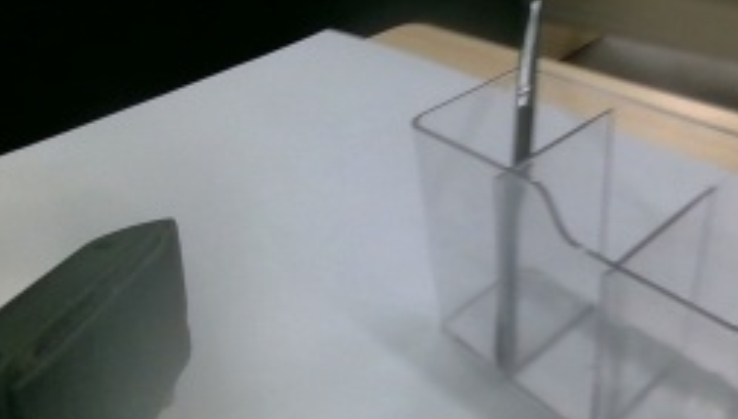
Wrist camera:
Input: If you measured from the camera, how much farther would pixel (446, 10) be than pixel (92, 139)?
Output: 0.696 m
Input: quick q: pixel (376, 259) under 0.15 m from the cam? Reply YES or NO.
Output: NO
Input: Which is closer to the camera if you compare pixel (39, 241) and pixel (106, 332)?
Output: pixel (106, 332)
